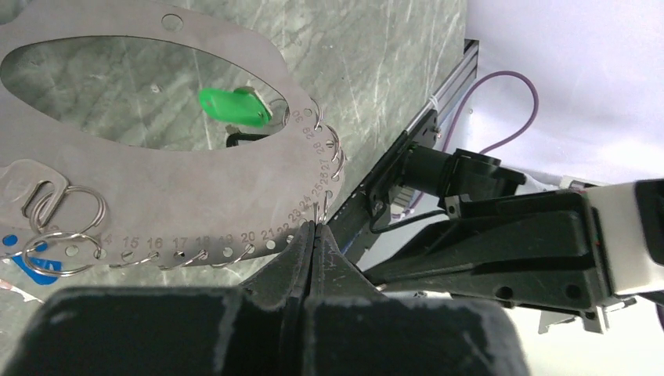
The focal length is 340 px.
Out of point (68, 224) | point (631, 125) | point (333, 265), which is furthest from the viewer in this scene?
point (631, 125)

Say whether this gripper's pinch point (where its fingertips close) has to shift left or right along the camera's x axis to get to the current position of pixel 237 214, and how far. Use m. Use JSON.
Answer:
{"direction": "left", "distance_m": 0.035}

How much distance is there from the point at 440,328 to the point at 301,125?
14.6 cm

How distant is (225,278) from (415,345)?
28.0cm

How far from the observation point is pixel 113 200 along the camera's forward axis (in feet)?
0.43

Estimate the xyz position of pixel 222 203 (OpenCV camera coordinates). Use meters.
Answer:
(-0.048, 0.006, 0.148)

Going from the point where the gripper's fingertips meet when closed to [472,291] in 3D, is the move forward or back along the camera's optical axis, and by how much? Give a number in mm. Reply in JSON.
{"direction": "forward", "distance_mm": 48}

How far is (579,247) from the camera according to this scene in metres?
0.17

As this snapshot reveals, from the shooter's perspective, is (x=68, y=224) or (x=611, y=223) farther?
(x=611, y=223)

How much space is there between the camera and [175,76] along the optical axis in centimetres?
19.7

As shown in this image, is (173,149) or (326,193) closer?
(326,193)

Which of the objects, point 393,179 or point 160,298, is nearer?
point 160,298

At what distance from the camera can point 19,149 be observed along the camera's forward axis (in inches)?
4.77

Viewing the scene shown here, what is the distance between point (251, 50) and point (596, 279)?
0.21 metres

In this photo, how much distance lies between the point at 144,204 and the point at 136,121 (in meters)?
0.08

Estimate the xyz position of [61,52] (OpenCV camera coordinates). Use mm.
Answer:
(-123, -62, 152)

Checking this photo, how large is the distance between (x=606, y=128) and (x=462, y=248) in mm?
564

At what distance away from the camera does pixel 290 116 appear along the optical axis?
0.550ft

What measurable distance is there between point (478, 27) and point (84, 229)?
653 millimetres

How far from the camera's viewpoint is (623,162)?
0.59 metres

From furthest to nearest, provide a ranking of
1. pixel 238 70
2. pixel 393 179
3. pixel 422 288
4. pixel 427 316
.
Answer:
1. pixel 393 179
2. pixel 238 70
3. pixel 422 288
4. pixel 427 316

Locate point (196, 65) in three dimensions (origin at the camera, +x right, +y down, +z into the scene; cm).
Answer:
(-8.2, -7.6, 20.4)

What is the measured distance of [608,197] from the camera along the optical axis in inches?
7.06

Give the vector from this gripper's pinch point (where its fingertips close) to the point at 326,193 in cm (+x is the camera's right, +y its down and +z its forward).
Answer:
(0.4, -1.6, 1.5)

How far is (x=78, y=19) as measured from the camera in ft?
0.48

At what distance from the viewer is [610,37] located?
488mm

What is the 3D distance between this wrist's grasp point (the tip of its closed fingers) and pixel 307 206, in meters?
0.01
